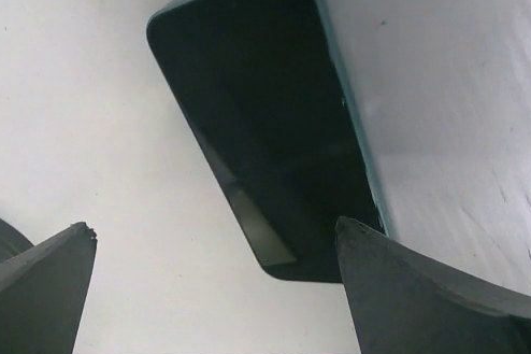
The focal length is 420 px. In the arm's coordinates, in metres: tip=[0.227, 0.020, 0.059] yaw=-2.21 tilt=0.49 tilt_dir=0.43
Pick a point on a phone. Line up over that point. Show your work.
Phone: pixel (267, 117)
Where the gripper would land: (259, 160)
Gap right in the image ≈ 0.002 m
Gap up in the image ≈ 0.022 m
Image right, in the arm's axes = (cos(yaw), sin(yaw)) = (cos(-2.21), sin(-2.21)) = (-0.597, -0.803)
Image up, in the arm's axes = (-sin(yaw), cos(yaw)) = (0.803, -0.597)
Move = gap right × image right + gap up × image up = 0.002 × (-0.597, -0.803) + 0.022 × (0.803, -0.597) = (0.016, -0.015) m
Goal = tip + move = (0.227, 0.020) + (0.016, -0.015) = (0.243, 0.005) m
Distance to move = √(0.016² + (-0.015)²) = 0.022 m
Lined up before moving (within 0.02 m)? 0.022 ≥ 0.02, so no
